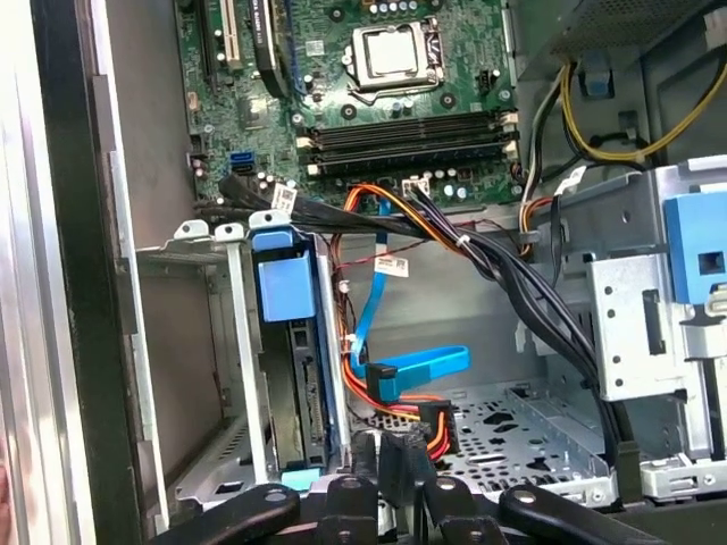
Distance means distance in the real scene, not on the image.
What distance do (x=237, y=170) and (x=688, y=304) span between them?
0.929 ft

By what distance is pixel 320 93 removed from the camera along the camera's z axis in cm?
33.4

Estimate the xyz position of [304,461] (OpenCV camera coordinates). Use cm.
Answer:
(-2.5, 8.1, 20.0)

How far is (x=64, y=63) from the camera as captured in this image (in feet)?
0.58

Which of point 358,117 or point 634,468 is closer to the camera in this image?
point 634,468

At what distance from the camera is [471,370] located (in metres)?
0.36

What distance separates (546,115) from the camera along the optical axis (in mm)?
331

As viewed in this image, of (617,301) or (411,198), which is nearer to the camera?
(617,301)

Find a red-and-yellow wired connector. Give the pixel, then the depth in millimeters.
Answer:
[434,429], 202 millimeters

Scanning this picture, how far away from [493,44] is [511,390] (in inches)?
10.43

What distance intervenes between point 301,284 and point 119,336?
7.6cm

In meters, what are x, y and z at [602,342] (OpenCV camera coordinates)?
(0.104, 0.027, 0.193)

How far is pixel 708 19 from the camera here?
271mm

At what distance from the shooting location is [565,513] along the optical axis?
9.9 centimetres

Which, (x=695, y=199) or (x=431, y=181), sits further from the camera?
(x=431, y=181)

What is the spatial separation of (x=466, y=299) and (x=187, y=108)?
0.26m

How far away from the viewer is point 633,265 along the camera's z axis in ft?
0.63

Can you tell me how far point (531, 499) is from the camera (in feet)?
0.34
